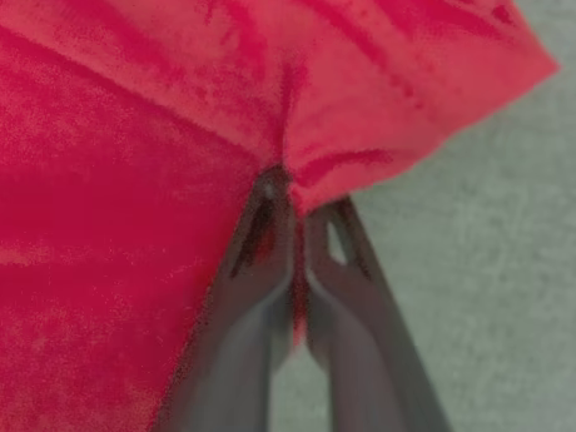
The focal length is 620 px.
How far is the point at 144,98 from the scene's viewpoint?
0.099 m

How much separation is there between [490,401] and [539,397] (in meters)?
0.011

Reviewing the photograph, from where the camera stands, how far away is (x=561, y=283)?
0.122 metres

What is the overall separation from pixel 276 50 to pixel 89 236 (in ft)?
0.141

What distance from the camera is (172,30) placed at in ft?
0.311

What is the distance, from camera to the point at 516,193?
0.365 feet

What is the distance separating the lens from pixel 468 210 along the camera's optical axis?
11.1 cm

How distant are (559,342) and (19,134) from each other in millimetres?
112

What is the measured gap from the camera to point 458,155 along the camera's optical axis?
0.106 metres

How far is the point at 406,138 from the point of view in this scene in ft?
0.328

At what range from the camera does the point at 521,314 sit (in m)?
0.124

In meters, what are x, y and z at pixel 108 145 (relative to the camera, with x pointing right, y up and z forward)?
(-0.030, 0.012, 0.100)

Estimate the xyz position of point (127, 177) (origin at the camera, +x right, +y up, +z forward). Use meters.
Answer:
(-0.027, 0.007, 0.101)

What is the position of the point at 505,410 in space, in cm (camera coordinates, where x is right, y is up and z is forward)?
(4.7, -4.1, 13.6)

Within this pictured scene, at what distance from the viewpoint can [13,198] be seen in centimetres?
10.2
